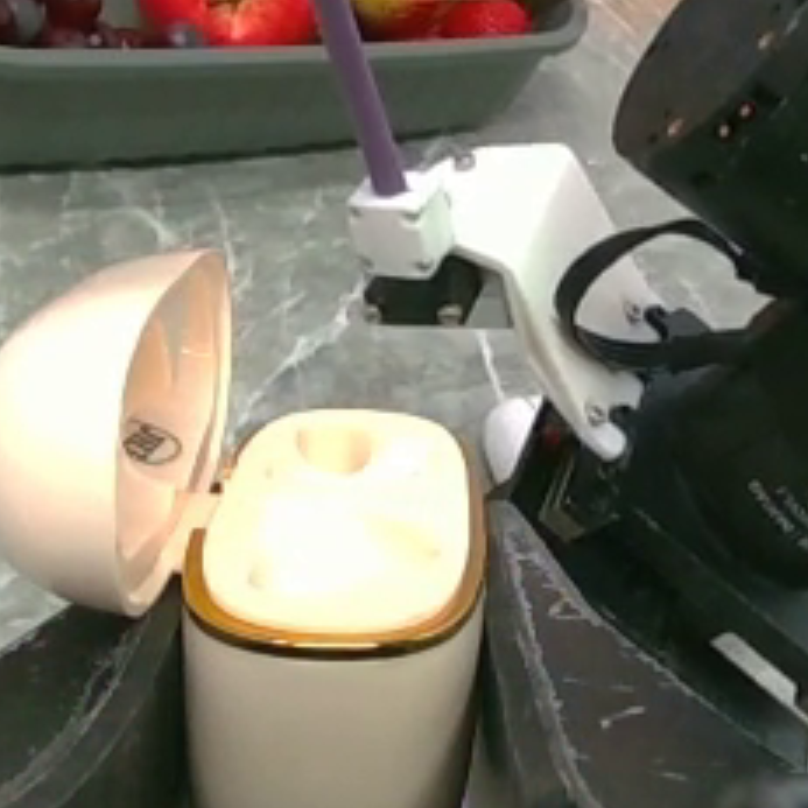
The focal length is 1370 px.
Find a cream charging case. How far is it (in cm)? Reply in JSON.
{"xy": [323, 554], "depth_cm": 10.9}
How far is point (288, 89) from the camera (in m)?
0.520
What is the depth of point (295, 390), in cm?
47.2
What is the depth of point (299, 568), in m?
0.107
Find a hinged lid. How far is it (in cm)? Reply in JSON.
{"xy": [96, 424], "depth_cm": 9.4}
